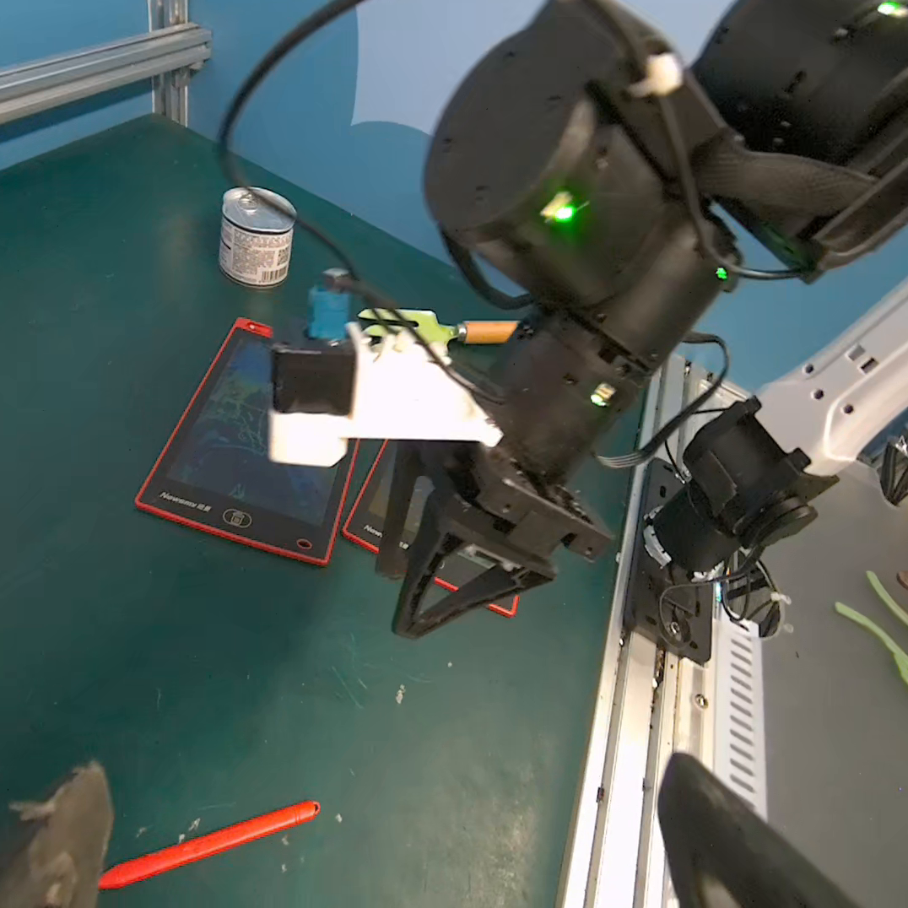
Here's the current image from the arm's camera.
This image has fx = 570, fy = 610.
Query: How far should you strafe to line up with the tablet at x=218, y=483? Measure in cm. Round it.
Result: left: 12 cm
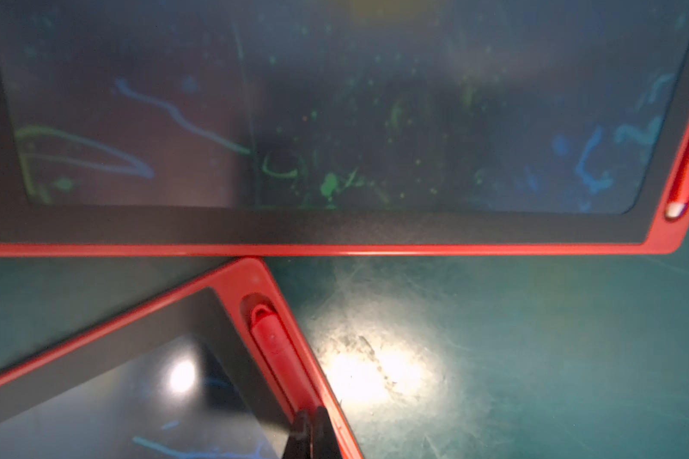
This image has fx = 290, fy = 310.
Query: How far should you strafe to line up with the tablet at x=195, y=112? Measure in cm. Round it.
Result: left: 3 cm
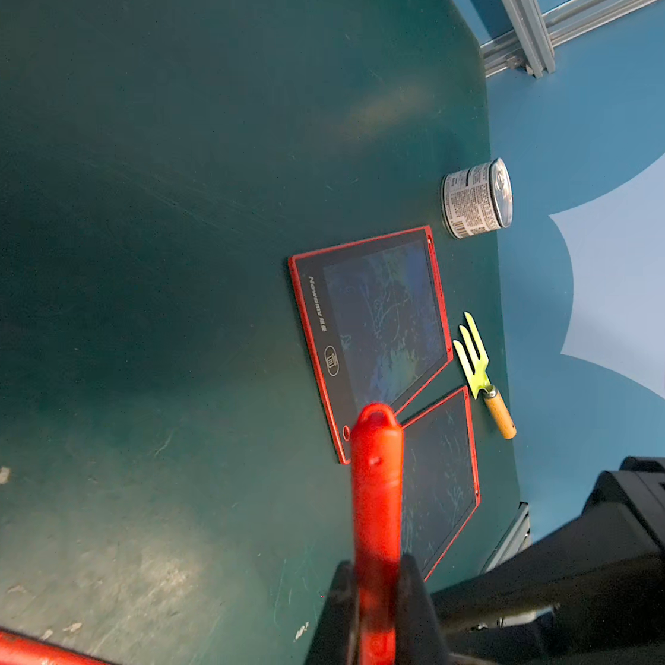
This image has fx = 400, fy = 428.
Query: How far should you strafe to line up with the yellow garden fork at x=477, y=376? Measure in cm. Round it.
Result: right: 14 cm
